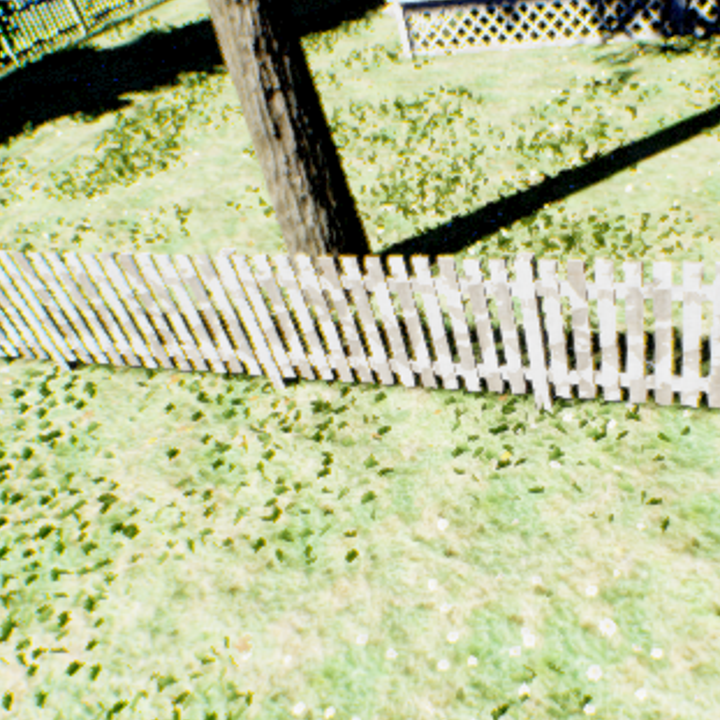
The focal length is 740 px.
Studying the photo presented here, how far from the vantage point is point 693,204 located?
7.77 meters

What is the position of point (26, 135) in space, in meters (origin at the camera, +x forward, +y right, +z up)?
(15.49, -5.97, 4.10)

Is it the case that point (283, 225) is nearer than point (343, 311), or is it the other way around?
point (343, 311)

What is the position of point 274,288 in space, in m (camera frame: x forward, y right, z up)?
(6.23, -0.63, 0.56)

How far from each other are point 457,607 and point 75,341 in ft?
16.1

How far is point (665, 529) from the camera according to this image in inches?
181

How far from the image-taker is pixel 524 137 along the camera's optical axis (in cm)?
1019

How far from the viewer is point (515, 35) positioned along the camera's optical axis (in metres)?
14.2

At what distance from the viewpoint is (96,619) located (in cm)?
545

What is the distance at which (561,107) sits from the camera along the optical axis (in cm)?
1066

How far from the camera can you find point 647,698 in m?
3.78

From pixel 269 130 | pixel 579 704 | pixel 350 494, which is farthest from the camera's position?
pixel 269 130

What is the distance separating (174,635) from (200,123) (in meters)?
10.6

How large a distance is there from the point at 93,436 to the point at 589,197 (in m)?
5.80

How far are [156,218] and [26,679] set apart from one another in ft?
22.6

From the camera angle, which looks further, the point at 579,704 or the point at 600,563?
the point at 600,563

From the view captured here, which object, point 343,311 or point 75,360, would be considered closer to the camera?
point 343,311

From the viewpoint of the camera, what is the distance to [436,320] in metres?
5.72

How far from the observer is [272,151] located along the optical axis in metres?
7.10

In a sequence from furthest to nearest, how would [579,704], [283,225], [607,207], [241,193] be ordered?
[241,193], [607,207], [283,225], [579,704]

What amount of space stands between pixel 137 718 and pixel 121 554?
57.1 inches

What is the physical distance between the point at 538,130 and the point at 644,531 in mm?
7239

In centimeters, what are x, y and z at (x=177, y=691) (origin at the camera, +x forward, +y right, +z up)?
(477, -110, -207)
